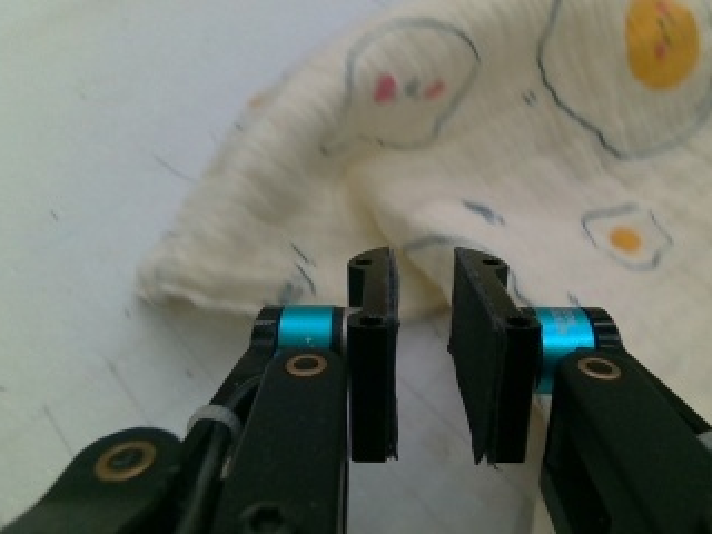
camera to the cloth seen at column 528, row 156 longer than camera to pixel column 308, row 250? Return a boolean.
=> true
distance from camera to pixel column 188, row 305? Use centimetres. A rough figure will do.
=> 16 cm
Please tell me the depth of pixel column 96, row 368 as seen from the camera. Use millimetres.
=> 147 mm
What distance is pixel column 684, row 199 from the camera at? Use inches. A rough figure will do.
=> 7 in
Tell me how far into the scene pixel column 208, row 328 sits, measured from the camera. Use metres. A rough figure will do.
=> 0.15 m
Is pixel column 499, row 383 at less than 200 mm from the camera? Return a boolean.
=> true
